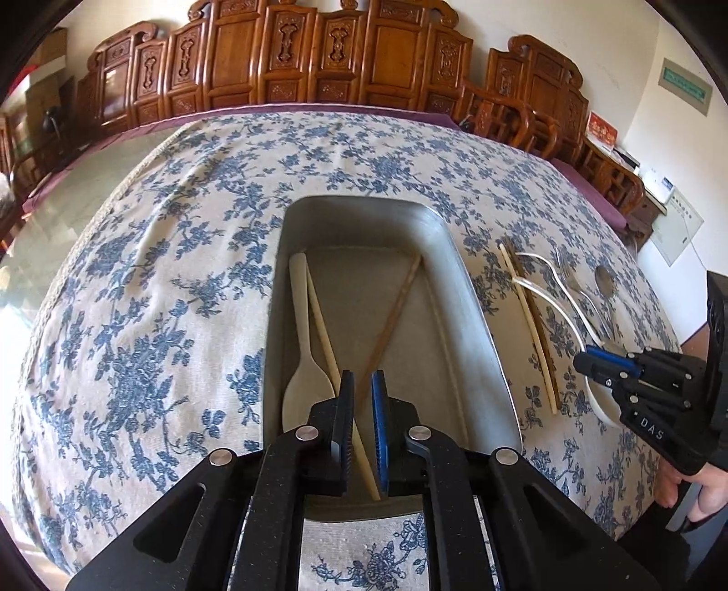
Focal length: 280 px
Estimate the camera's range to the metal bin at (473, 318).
16.4 cm
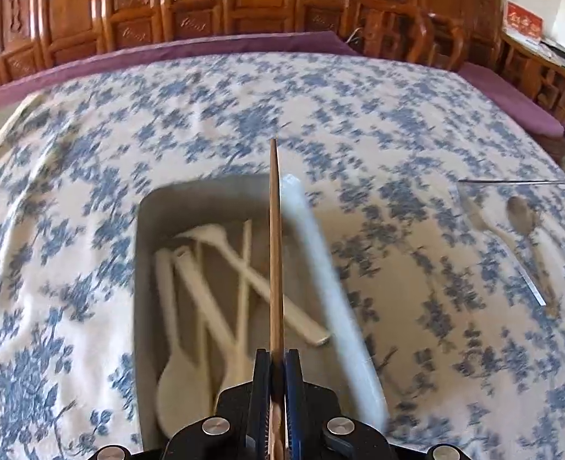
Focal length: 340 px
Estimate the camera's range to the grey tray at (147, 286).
21.2 cm
